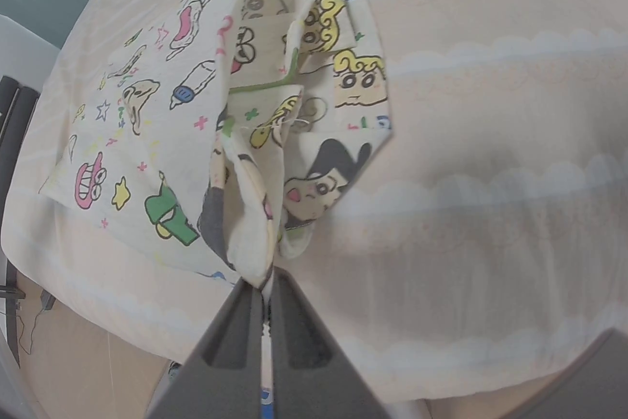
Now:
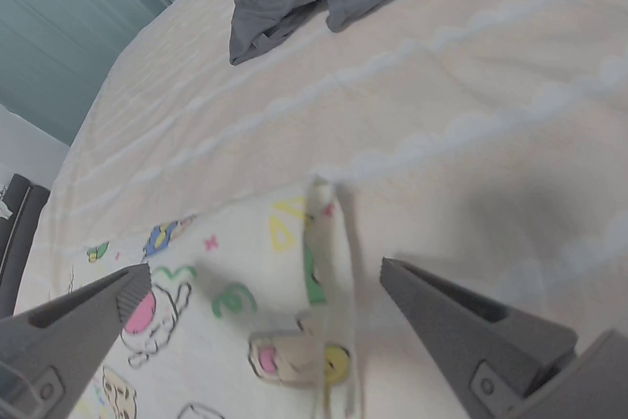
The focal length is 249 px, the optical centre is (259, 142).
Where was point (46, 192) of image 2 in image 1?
[36, 93]
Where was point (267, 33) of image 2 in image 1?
out of view
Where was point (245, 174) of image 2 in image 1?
out of view
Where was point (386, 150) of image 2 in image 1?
out of view
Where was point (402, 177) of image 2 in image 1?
out of view
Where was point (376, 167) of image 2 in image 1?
out of view
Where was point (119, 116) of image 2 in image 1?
out of view
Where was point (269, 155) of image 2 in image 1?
out of view
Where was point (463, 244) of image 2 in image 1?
out of view
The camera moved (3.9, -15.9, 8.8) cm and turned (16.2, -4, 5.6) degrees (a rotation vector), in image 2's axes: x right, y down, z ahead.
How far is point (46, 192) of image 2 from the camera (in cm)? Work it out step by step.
Same point in image 1: (36, 93)
Lens distortion: too large to triangulate
Depth by eye: about 161.9 cm
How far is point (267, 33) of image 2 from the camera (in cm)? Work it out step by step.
Same point in image 1: out of view, so can't triangulate
Depth by eye: about 26.1 cm
